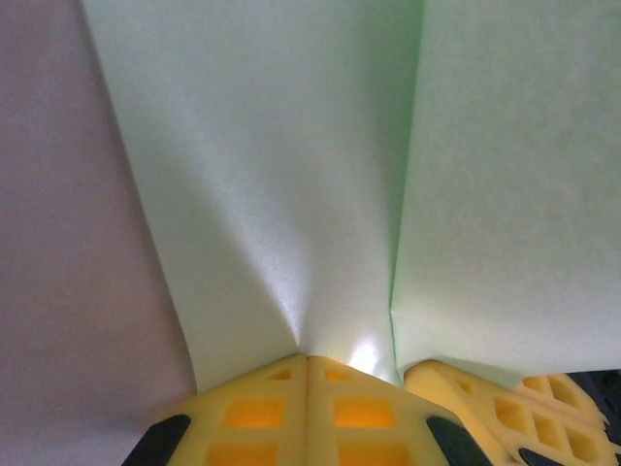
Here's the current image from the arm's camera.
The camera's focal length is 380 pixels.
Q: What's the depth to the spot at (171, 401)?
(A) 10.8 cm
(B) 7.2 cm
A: (B)
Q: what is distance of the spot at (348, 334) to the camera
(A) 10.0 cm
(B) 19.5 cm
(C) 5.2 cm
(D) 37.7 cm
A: (A)
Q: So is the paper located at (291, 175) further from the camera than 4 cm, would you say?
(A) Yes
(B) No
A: (A)
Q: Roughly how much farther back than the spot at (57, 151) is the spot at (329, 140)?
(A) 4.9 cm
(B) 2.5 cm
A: (B)
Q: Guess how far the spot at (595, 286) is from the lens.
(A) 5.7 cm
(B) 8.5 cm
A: (B)
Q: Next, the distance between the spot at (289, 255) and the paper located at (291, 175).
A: 1.6 cm
